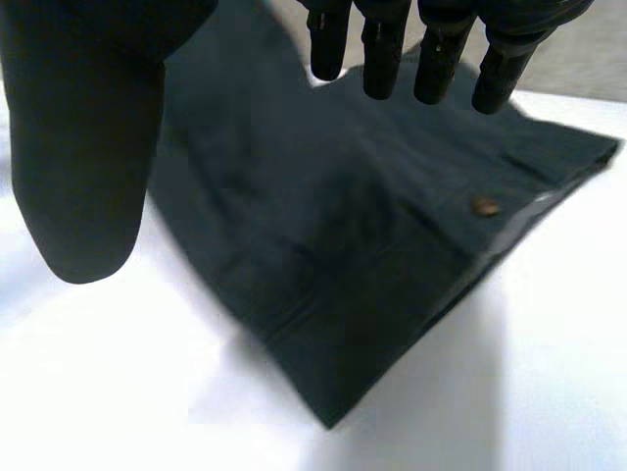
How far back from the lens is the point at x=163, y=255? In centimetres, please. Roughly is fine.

46

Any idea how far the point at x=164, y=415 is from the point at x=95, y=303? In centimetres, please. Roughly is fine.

16

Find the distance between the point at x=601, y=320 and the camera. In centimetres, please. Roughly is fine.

35

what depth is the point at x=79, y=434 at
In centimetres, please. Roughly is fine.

34

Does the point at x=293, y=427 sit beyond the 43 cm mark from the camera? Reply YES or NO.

NO

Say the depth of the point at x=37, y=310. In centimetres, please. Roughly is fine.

42

